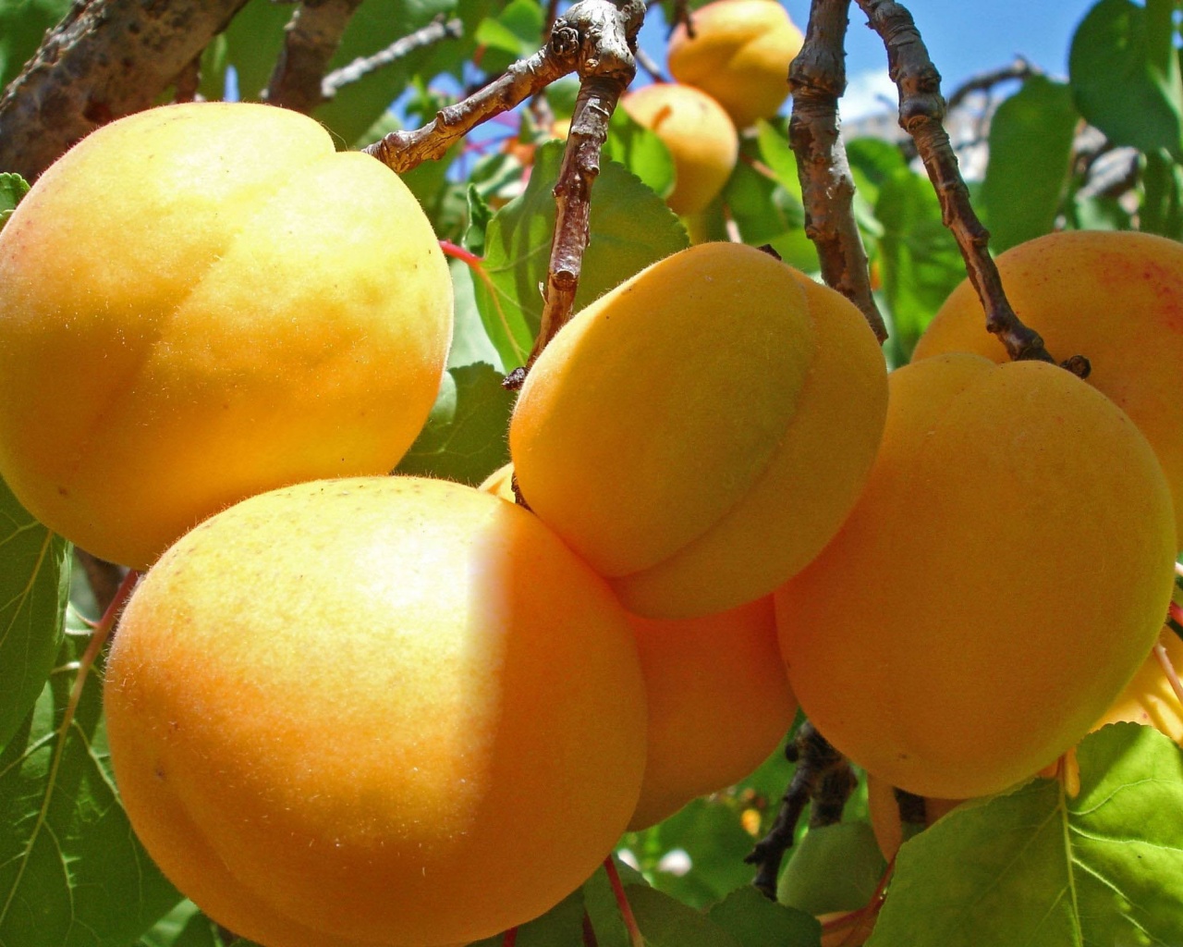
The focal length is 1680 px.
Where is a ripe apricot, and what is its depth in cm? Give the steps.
Location: (701, 427)
Edge pixels: (570, 545), (847, 303)
Size in pixels = √((847 - 570)² + (545 - 303)²) = 368 px
Actual size ≈ 4.2 cm
Distance from the camera = focal length × actual size / size in pixels = 1680 × 4.2 / 368 = 19.2 cm
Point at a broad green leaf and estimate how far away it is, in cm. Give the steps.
Location: (531, 236)
Edge pixels: (481, 307), (650, 190)
Size in pixels = √((650 - 481)² + (307 - 190)²) = 206 px
Actual size ≈ 3.3 cm
Distance from the camera = focal length × actual size / size in pixels = 1680 × 3.3 / 206 = 26.9 cm
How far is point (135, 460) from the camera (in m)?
0.192
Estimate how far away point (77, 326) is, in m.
0.189
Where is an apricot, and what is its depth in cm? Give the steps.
Location: (982, 578)
Edge pixels: (883, 777), (1081, 383)
Size in pixels = √((1081 - 883)² + (777 - 383)²) = 441 px
Actual size ≈ 5.1 cm
Distance from the camera = focal length × actual size / size in pixels = 1680 × 5.1 / 441 = 19.4 cm
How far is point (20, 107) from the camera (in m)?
0.260
